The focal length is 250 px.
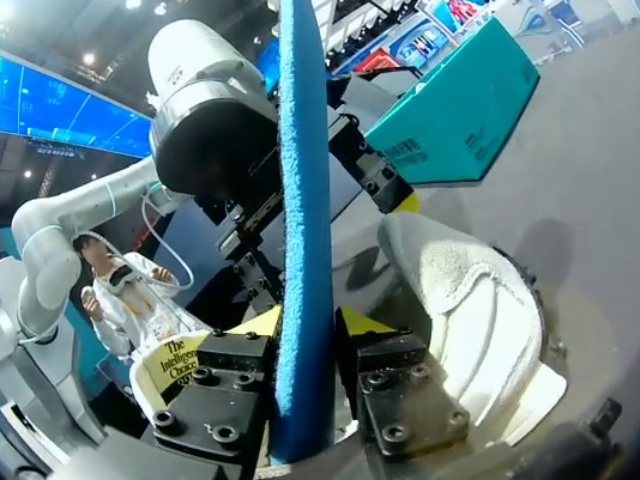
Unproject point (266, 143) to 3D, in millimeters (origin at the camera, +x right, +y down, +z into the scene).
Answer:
(-34, -61, 151)

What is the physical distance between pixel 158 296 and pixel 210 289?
1477 millimetres

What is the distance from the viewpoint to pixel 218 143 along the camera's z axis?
12.5cm

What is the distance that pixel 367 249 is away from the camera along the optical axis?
453 millimetres

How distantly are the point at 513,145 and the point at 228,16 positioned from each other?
20.862 ft

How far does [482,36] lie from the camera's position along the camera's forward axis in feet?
0.779

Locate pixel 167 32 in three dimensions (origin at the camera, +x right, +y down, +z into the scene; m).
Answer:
(-0.177, -0.236, 0.179)

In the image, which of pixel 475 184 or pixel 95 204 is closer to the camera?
pixel 475 184

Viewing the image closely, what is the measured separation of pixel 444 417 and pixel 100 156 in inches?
266.33

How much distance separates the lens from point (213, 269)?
8.119 ft

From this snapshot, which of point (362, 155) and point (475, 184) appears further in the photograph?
point (475, 184)

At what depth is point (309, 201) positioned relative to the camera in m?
0.077

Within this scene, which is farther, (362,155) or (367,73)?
(367,73)

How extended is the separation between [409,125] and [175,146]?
30.9 centimetres

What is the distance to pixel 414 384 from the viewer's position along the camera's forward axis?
0.066m

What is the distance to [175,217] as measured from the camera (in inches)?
94.95

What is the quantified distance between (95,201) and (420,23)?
8440 millimetres

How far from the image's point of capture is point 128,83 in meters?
3.523

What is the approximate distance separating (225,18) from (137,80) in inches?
96.00

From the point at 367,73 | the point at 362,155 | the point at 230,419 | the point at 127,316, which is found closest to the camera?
the point at 230,419

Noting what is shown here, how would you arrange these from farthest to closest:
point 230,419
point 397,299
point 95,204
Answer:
point 95,204 → point 397,299 → point 230,419

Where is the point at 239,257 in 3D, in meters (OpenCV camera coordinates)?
(-0.060, 0.014, 0.183)

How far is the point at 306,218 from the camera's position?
0.253ft
